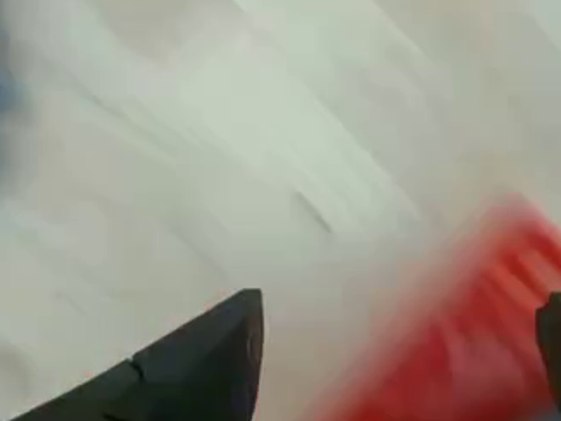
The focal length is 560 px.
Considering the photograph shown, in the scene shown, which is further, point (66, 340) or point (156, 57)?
point (156, 57)

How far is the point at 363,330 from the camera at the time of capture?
0.227m

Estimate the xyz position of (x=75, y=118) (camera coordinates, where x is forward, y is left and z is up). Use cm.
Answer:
(25.7, 8.9, 4.0)

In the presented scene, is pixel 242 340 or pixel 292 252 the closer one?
pixel 242 340

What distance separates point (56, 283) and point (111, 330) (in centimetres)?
3.1

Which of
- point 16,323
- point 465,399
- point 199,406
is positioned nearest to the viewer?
point 199,406

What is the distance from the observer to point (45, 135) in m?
0.256

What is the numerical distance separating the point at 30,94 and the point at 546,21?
0.237 meters

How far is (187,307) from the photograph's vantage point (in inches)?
9.26

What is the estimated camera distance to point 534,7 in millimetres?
252

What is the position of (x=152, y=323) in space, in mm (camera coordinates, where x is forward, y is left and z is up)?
(235, 51, -46)

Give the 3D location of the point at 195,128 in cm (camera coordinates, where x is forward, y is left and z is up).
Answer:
(25.2, 3.6, 3.6)

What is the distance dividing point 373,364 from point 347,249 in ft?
0.159

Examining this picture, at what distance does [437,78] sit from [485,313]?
10.6cm

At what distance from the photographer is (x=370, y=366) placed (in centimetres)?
22.5

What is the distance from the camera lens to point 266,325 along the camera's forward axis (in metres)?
0.231

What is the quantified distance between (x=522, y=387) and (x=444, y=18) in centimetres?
16.7

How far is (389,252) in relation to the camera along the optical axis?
233 mm

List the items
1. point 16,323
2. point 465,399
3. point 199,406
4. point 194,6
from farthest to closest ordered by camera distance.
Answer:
point 194,6
point 16,323
point 465,399
point 199,406

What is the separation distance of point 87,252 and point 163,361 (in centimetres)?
17.9

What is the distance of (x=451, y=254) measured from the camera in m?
0.231

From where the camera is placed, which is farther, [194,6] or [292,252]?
[194,6]

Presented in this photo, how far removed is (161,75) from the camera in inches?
10.17
